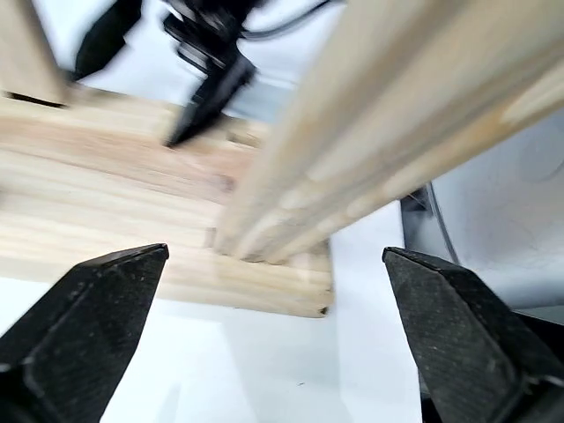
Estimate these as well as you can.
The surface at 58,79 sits 0.18 m from the camera.
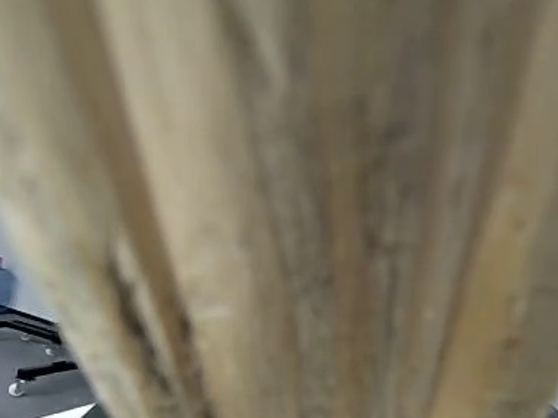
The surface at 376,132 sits 0.04 m from the camera.
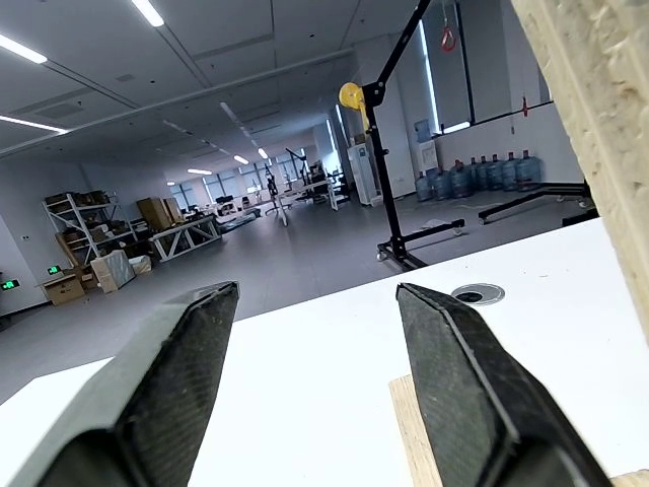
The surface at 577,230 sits 0.46 m from the camera.
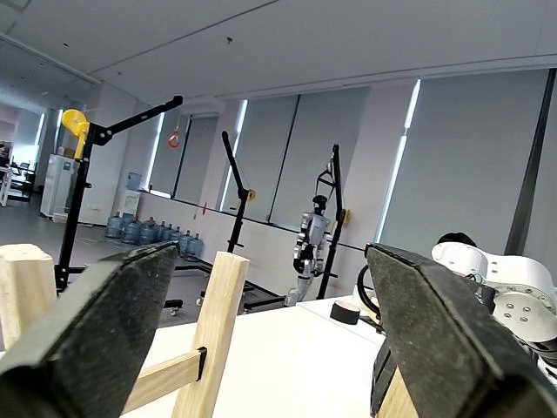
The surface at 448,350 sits 0.06 m from the camera.
